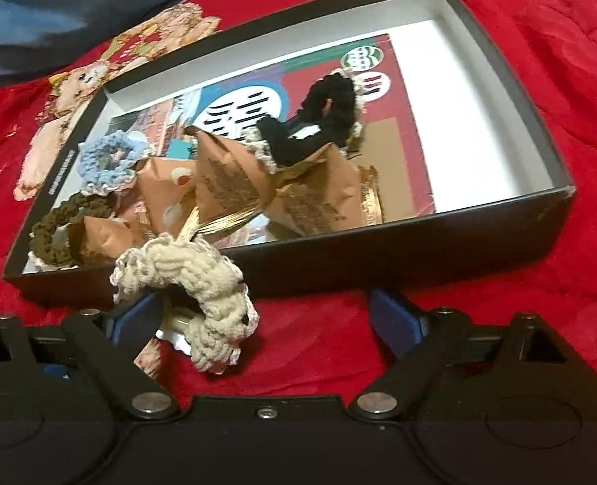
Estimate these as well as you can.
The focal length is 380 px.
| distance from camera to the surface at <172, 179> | 0.196 metres |
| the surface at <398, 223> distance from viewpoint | 0.125 metres |
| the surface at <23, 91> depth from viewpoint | 0.478 metres |
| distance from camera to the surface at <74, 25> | 0.481 metres |
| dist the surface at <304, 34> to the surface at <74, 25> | 0.475 metres |
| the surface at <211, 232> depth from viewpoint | 0.196 metres |
